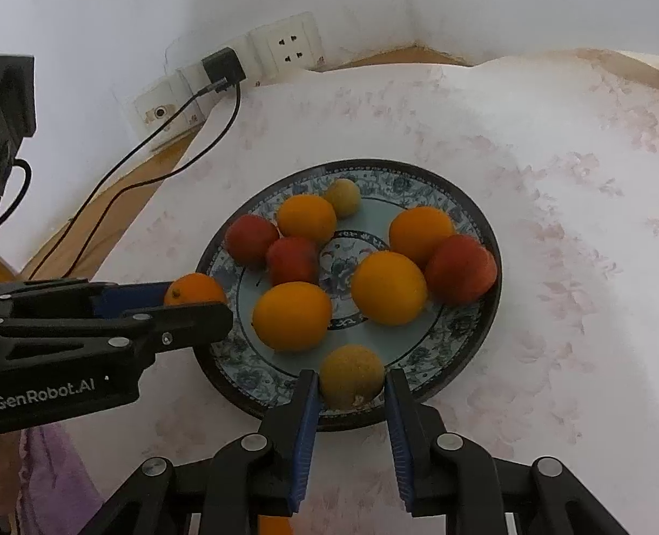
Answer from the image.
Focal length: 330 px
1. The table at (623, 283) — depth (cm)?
13.9 centimeters
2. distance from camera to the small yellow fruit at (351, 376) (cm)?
10.5 centimeters
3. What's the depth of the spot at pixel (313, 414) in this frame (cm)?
9.9 centimeters
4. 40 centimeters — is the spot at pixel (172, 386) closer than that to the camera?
yes
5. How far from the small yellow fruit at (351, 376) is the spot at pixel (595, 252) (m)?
0.170 meters
